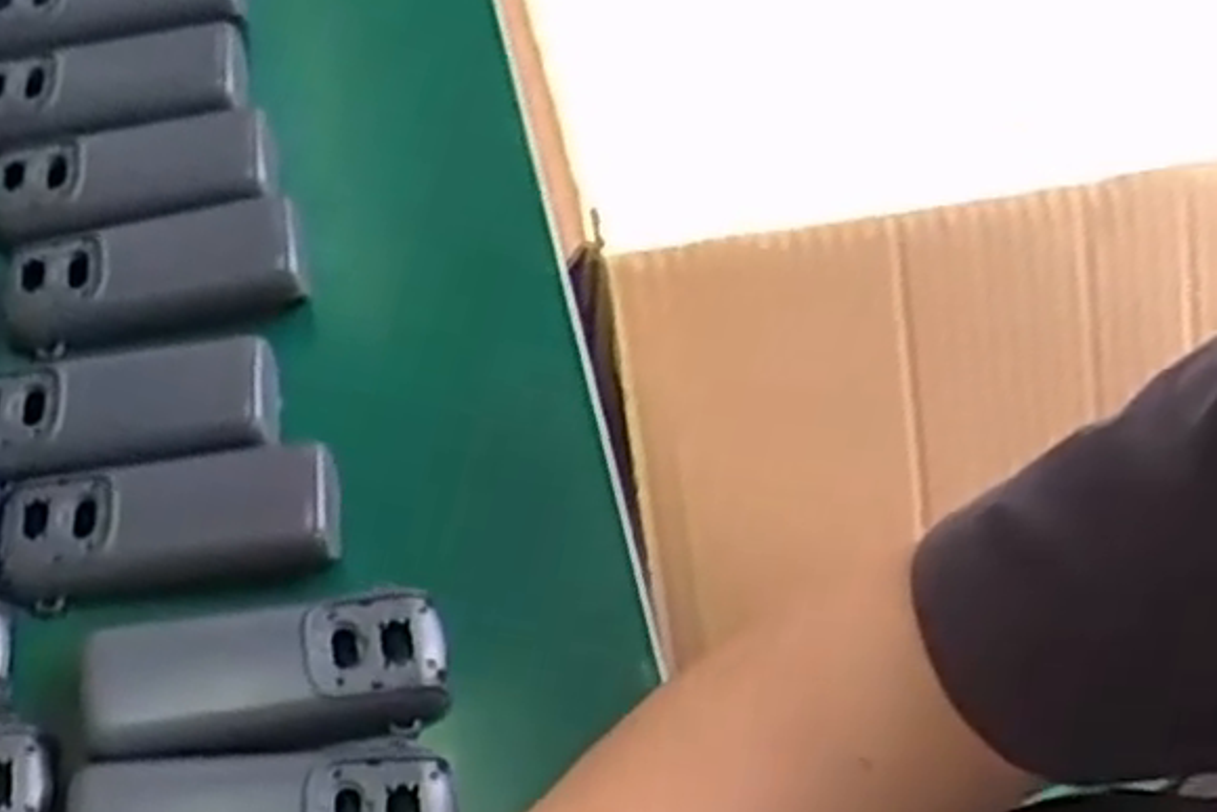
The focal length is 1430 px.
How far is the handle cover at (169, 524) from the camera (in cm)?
44.3
